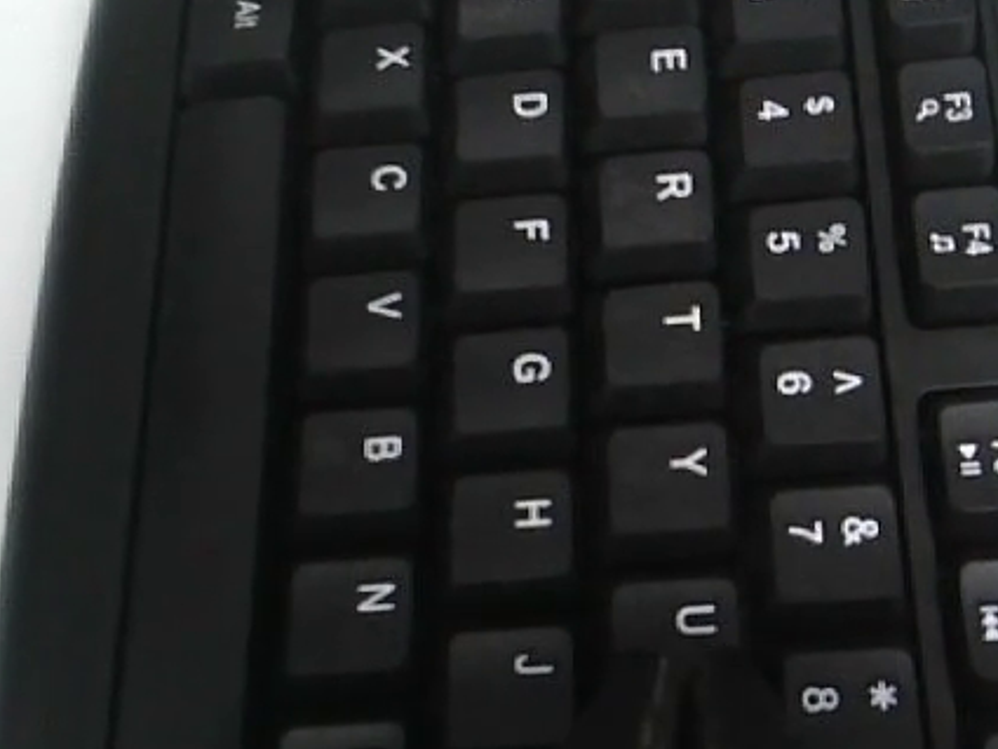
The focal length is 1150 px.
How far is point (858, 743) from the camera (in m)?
0.125
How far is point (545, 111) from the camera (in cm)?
15.4
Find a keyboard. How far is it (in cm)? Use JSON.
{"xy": [524, 320], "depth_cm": 14.7}
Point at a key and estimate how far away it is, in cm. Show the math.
Pixel: (656, 200)
Endpoints: (653, 156), (653, 278)
Apparent size = 278 − 156 = 122 px
True size ≈ 1.7 cm
Depth = focal length × true size / apparent size = 1150 × 1.7 / 122 = 16.0 cm
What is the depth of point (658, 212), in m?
0.147
